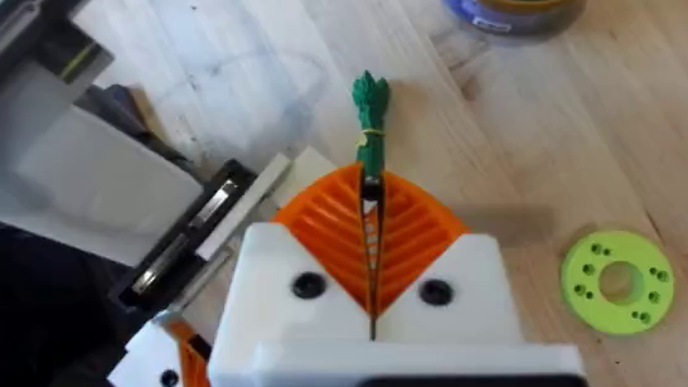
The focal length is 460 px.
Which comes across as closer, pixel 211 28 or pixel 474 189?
pixel 474 189

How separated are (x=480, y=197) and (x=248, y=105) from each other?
24.1 cm

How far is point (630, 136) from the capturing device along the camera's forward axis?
1.345 ft

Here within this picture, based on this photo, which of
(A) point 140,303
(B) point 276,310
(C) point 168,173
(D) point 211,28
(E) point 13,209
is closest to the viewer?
(B) point 276,310

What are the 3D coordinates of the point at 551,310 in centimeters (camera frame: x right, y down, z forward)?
(18.6, 10.5, 41.1)

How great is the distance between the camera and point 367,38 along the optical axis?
445 mm

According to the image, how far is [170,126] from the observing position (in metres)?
0.466

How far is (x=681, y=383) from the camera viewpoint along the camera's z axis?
0.395 meters

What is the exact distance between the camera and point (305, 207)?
0.175 metres

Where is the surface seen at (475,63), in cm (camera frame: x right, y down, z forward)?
(12.5, -12.4, 43.1)

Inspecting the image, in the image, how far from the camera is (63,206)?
21.4 cm

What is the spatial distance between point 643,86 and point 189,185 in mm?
403

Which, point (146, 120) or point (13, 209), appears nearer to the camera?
point (13, 209)

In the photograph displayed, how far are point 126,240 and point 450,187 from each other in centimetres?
28.3

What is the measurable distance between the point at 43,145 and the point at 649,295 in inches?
17.76

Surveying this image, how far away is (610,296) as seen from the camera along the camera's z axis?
0.402 m

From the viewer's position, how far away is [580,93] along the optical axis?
1.370ft

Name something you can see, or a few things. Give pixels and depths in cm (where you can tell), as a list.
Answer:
- vegetable (371, 103): 42.1 cm
- flat green ring disc (619, 281)
